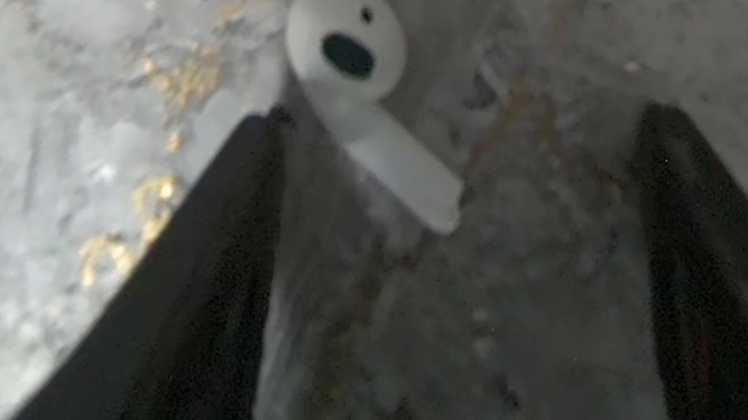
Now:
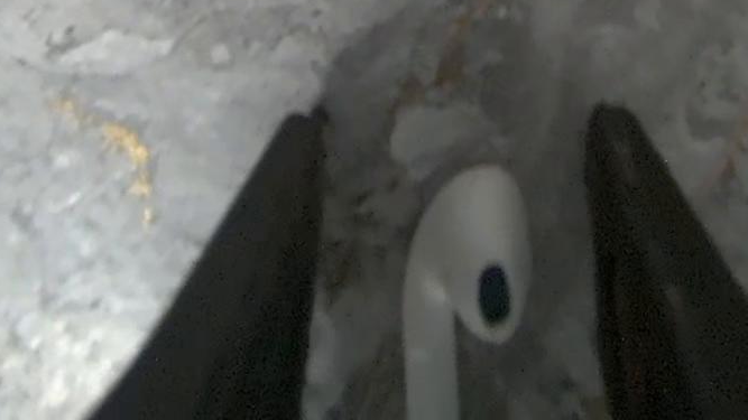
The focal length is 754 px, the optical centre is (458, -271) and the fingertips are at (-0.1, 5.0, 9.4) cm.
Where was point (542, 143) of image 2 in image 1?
out of view
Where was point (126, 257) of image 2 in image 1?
[8, 61]
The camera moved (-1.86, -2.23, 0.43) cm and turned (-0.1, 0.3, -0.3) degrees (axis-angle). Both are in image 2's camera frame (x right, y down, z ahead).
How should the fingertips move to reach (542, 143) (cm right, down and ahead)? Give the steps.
In image 1: out of view, so can't triangulate
Depth by eye ≈ 9.9 cm
Right of the camera ≈ 1.1 cm
Down from the camera ≈ 5.1 cm
Offset = (right, down, depth) - fingertips = (1.1, 5.1, 9.9) - (-0.1, 5.0, 9.4) = (1.2, 0.1, 0.5) cm
Between the fingers? yes
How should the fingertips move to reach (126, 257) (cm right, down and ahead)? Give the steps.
In image 1: (8, 61)
Lens distortion: small
Corrected for the turn = (8, 61) rotated by (0.1, -0.3, 0.3) degrees = (1, 58)
Disparity in y = 58 - 257 = -199 px
Pixels from centre = 58 - (-271) = 329 px
Depth = (focal length * move down - pixels from centre * move ahead) / disparity = (754 * (-2.23) - 329 * 0.43) / (-199) = (-1681.42 - 141.47) / (-199) = -1822.89 / (-199) = 9.2 cm
Right of the camera ≈ -4.0 cm
Down from the camera ≈ 6.0 cm
Offset = (right, down, depth) - fingertips = (-4.0, 6.0, 9.2) - (-0.1, 5.0, 9.4) = (-3.9, 1.0, -0.2) cm
Between the fingers? maybe
